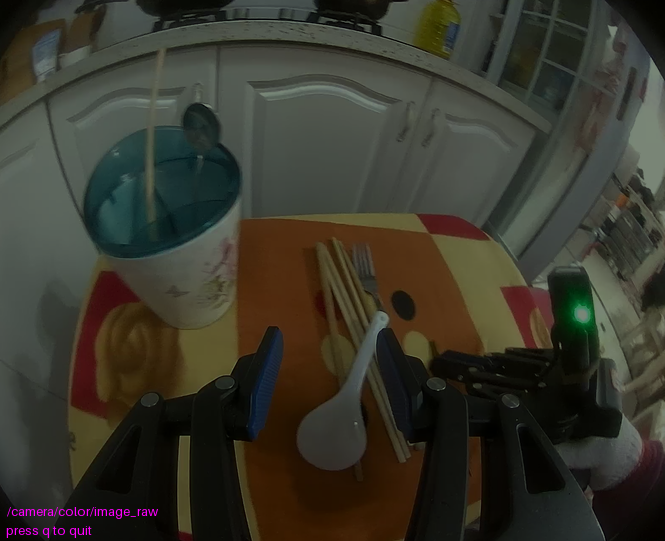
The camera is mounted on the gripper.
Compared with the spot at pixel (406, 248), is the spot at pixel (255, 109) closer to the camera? nope
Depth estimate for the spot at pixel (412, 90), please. 45.1 centimeters
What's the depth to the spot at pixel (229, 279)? 19.9 centimeters
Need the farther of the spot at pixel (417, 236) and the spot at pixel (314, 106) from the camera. the spot at pixel (314, 106)
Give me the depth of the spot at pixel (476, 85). 41.8 centimeters
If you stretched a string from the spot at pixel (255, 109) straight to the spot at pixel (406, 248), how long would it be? 40.1 centimeters
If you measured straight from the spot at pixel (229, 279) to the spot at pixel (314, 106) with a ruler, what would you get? 43.0 centimeters
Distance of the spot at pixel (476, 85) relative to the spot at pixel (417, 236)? 44.1 centimeters
